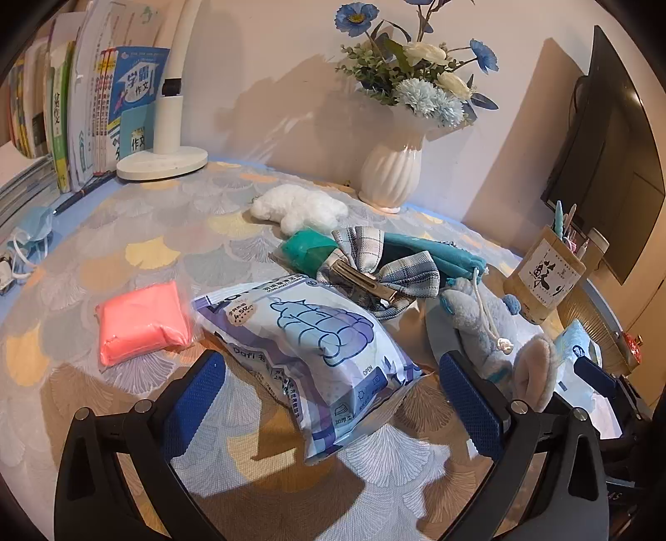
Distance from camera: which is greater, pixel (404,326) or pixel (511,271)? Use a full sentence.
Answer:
Of pixel (404,326) and pixel (511,271), the one with the larger depth is pixel (511,271).
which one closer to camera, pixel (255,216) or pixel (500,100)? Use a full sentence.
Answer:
For pixel (255,216) versus pixel (500,100), closer to the camera is pixel (255,216).
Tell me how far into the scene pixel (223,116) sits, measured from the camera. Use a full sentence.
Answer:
Pixel (223,116) is at a depth of 13.9 inches.
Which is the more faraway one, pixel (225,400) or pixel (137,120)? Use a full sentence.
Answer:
Between pixel (225,400) and pixel (137,120), the greater distance from the camera belongs to pixel (137,120).
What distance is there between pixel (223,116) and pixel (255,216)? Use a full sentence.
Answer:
The estimated distance from pixel (255,216) to pixel (223,116) is 10.4 inches.
